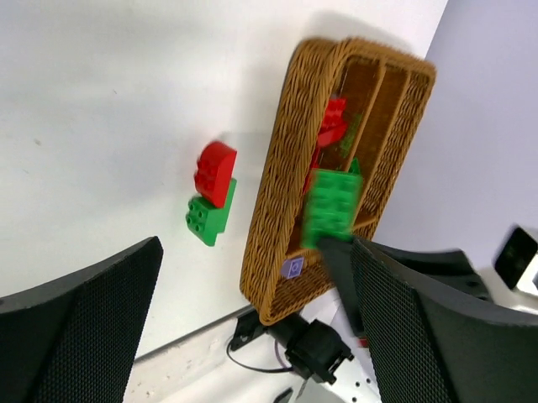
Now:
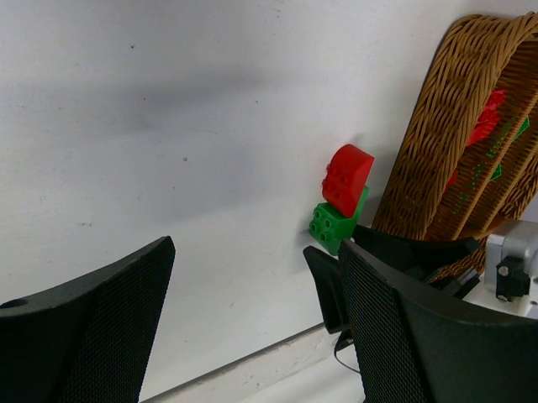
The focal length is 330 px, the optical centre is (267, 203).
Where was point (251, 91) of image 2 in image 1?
[108, 81]
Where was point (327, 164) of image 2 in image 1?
[197, 159]
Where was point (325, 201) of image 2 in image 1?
[198, 193]
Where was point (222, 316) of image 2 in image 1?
hidden
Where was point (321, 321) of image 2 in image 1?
[211, 320]
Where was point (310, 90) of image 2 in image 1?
[171, 86]
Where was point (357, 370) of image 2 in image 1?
[259, 373]
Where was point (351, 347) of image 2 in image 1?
[249, 348]
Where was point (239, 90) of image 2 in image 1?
[95, 79]
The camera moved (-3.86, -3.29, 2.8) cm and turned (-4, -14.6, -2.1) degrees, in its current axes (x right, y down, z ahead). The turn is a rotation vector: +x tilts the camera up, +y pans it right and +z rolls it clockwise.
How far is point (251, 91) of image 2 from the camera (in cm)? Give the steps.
In image 1: (108, 81)
Lens distortion: small
With the camera's turn undone = (108, 81) rotated by (4, 14.6, 2.1) degrees = (204, 61)
Shift in x = 204 - 251 = -47 px
Pixels from centre = 204 - 267 = -63 px
Depth = (focal length × move right - pixels from centre × move ahead) / shift = (330 × (-3.86) - (-63) × 2.8) / (-47) = (-1273.8 - (-176.4)) / (-47) = -1097.4 / (-47) = 23.3 cm
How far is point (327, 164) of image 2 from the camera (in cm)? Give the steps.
In image 1: (197, 159)
Lens distortion: small
With the camera's turn undone = (197, 159) rotated by (4, 14.6, 2.1) degrees = (284, 135)
Shift in x = 284 - 327 = -43 px
Pixels from centre = 284 - 267 = 17 px
Depth = (focal length × move right - pixels from centre × move ahead) / shift = (330 × (-3.86) - 17 × 2.8) / (-43) = (-1273.8 - 47.6) / (-43) = -1321.4 / (-43) = 30.7 cm
